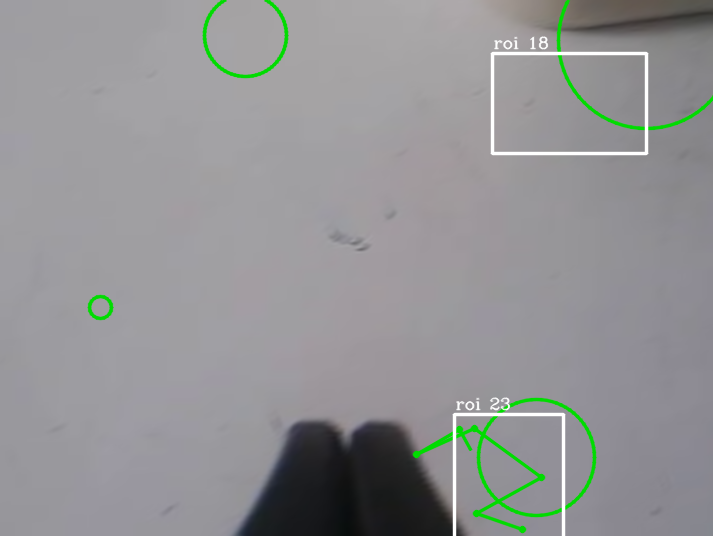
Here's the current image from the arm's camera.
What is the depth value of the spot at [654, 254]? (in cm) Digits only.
30.0

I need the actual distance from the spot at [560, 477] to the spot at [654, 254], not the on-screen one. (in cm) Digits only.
8.0

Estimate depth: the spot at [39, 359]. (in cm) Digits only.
30.3

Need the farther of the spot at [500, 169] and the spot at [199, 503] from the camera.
spot at [500, 169]

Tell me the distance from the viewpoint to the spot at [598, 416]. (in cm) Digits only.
26.5

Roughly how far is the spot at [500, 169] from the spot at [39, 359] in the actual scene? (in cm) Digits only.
15.3

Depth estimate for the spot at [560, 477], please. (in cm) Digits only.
25.5

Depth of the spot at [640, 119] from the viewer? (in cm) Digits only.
34.0

